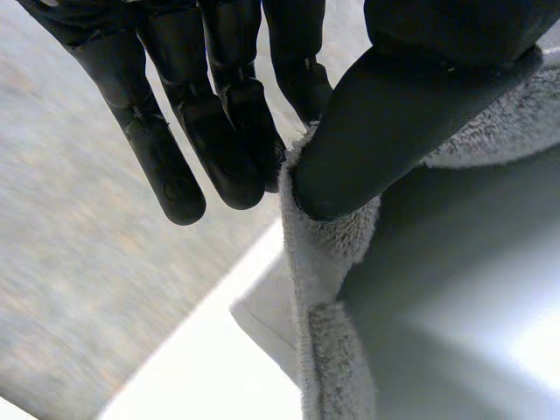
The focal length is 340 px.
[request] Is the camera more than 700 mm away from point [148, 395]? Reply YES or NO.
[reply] NO.
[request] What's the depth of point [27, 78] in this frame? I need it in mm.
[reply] About 460 mm.
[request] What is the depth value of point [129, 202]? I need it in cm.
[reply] Its depth is about 51.3 cm.
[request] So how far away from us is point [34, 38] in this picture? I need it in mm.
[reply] Around 461 mm.
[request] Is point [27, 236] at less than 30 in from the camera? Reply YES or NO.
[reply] YES.
